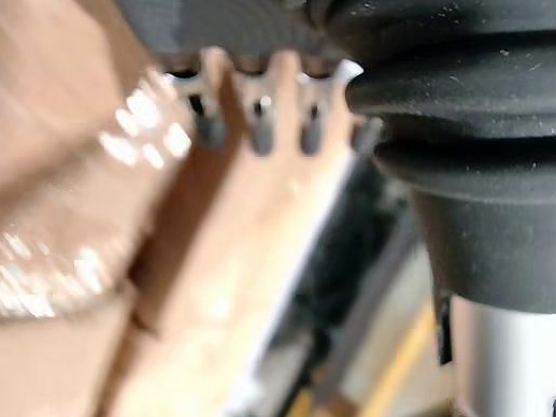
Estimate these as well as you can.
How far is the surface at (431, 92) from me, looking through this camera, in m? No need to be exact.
about 0.06 meters
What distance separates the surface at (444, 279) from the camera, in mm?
about 87 millimeters
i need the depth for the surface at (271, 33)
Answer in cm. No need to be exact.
about 9 centimeters
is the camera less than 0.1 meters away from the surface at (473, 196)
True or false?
true
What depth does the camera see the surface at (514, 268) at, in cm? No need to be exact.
about 7 centimeters
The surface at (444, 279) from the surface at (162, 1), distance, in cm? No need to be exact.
about 10 centimeters
